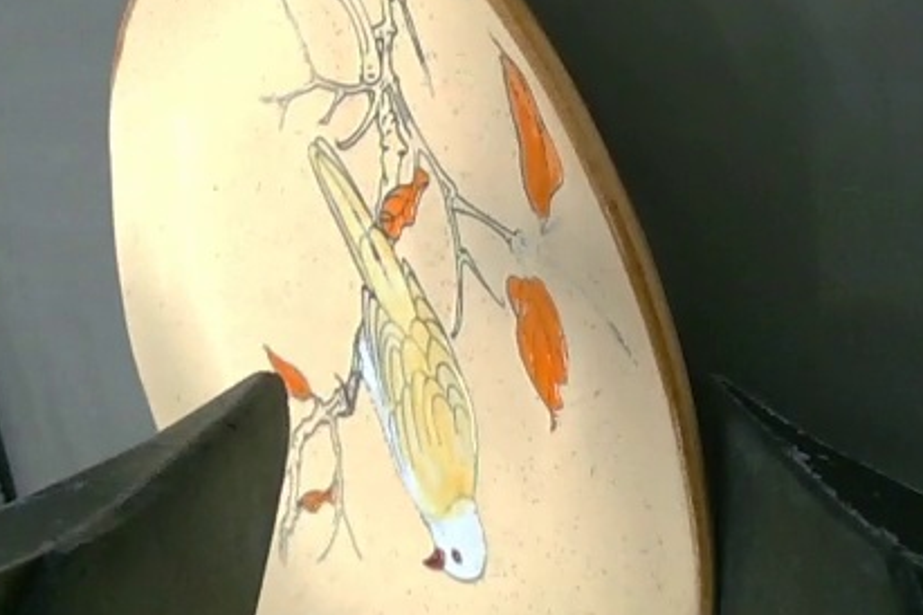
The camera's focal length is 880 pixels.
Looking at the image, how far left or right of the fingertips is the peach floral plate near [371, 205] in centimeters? For the peach floral plate: 2.5 centimeters left.
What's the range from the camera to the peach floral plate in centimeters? 18.6 centimeters, roughly.
